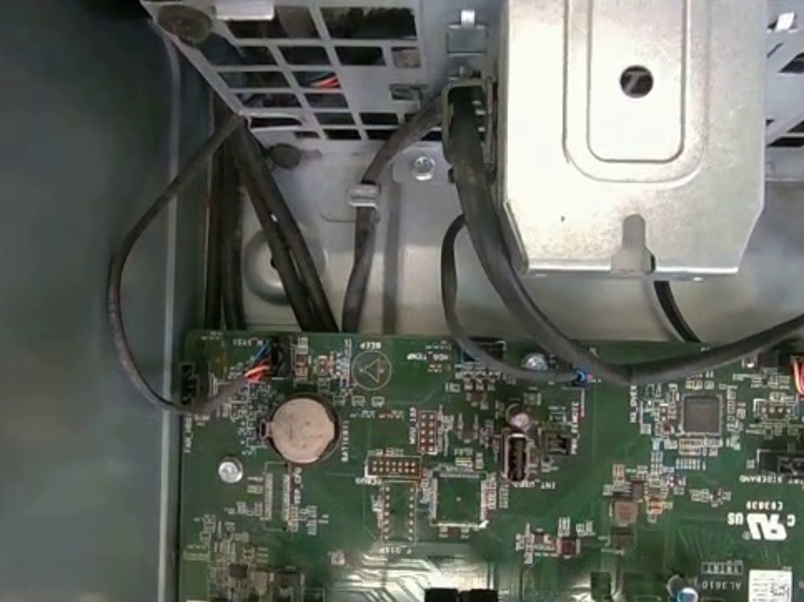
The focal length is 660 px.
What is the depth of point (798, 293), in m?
0.214
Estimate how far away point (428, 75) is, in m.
0.163
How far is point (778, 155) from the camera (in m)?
0.212
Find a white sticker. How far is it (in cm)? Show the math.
Pixel: (769, 584)
Opposite edges: (748, 589), (791, 589)
Size in the image = 791 - 748 = 43 px
Actual size ~ 1.3 cm
Depth = focal length * actual size / size in the image = 660 * 1.3 / 43 = 20.0 cm
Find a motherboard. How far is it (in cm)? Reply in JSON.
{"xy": [721, 531], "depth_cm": 20.2}
